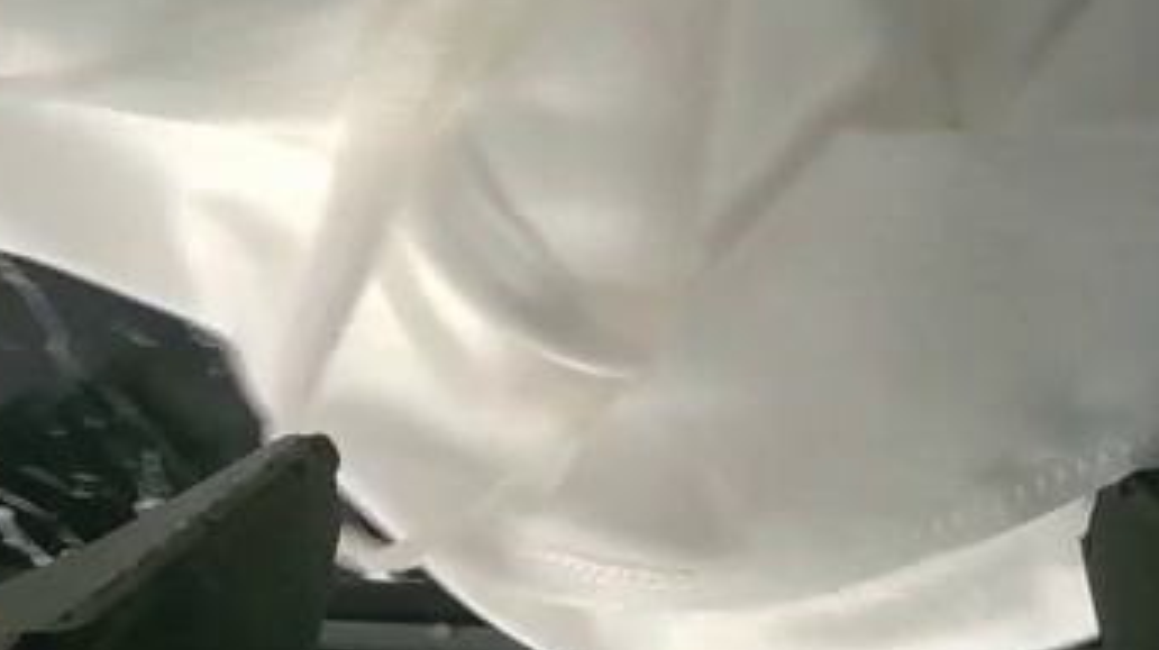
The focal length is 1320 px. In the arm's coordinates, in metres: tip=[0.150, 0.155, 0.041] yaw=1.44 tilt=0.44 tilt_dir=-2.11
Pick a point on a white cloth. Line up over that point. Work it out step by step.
White cloth: pixel (783, 95)
Going straight down, the gripper lands at: (701, 482)
Offset right in the picture ≈ 0.008 m
Offset up in the picture ≈ 0.049 m
Picture right, in the arm's axes = (cos(yaw), sin(yaw)) = (cos(1.44), sin(1.44)) = (0.130, 0.991)
Picture up, in the arm's axes = (-sin(yaw), cos(yaw)) = (-0.991, 0.130)
Move = offset right × picture right + offset up × picture up = 0.008 × (0.130, 0.991) + 0.049 × (-0.991, 0.130) = (-0.048, 0.014) m
New position = tip + move = (0.150, 0.155) + (-0.048, 0.014) = (0.102, 0.169) m
Length of the move = √((-0.048)² + 0.014²) = 0.050 m
Already lined up (within 0.02 m)? 0.050 ≥ 0.02, so no
